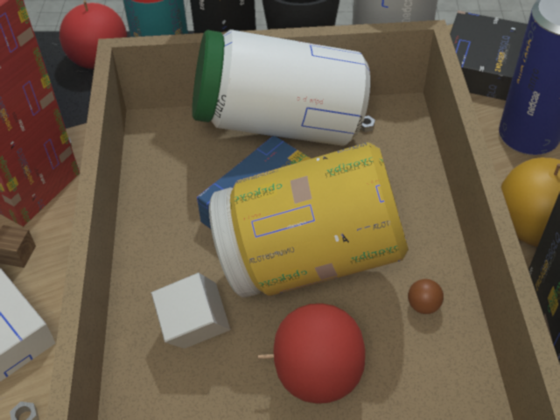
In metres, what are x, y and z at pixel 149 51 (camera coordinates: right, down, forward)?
(-0.112, -0.136, 0.653)

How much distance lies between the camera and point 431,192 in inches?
24.89

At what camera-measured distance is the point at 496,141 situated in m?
0.672

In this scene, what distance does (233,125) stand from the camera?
60.4cm

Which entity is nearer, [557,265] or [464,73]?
[557,265]

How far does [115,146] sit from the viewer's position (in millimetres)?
635

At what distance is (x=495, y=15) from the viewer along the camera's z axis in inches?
82.07

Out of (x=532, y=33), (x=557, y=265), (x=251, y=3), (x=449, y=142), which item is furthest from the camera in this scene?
(x=251, y=3)

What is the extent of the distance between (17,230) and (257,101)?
211mm

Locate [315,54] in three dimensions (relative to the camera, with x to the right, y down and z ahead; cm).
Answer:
(2.8, -12.2, 59.8)

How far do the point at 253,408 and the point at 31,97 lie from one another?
27.9 cm

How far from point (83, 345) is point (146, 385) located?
0.064 meters

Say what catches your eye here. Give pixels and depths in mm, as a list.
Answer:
- block [16,246]: 581 mm

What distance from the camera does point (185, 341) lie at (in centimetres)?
52.7

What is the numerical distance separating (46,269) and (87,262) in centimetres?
9.9

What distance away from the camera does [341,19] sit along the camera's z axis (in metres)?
2.085

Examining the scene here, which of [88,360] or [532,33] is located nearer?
[88,360]

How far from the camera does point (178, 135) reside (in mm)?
681
